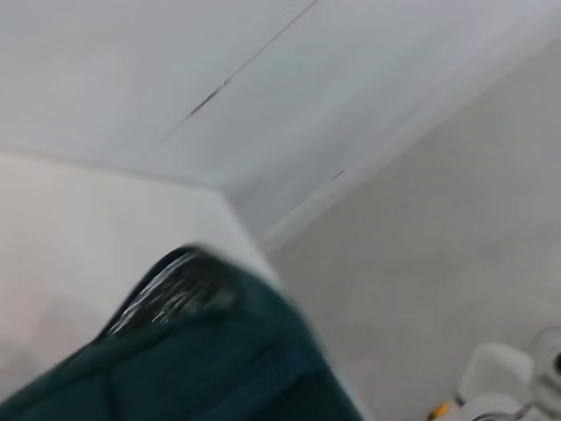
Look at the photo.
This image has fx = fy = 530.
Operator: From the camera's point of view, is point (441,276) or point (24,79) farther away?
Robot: point (441,276)
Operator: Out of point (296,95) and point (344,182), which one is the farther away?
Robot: point (344,182)
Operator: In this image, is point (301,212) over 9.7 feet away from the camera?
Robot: nope
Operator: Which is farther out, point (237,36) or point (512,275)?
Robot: point (512,275)
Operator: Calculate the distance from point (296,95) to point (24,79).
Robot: around 1.2 feet
